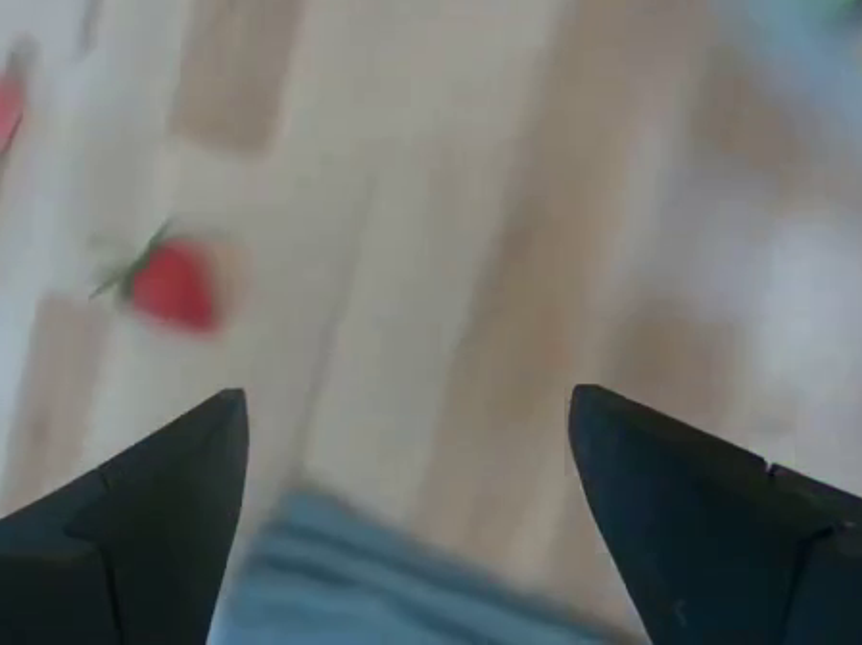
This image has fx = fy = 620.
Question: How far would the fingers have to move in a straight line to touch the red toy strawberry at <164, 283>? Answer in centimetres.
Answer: 13.5

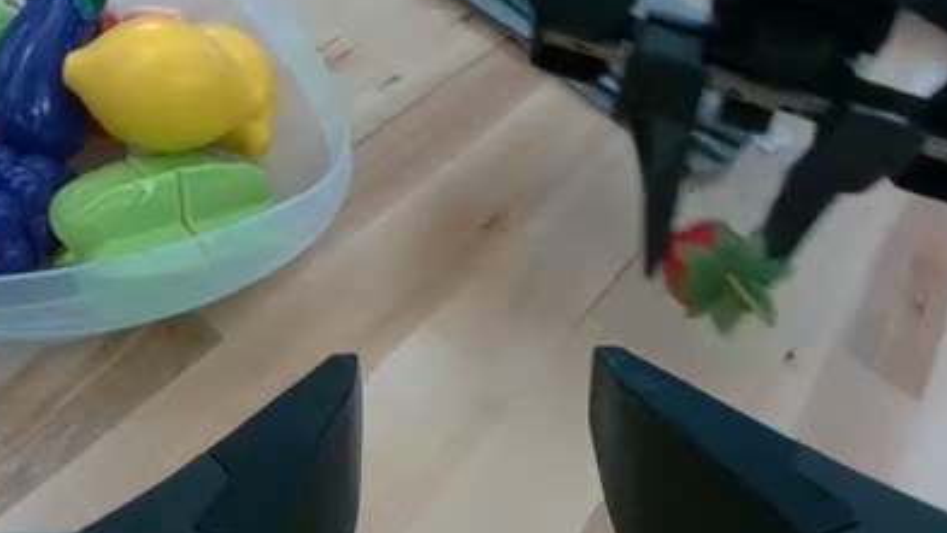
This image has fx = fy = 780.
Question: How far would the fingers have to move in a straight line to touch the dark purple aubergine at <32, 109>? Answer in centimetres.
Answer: 19.5

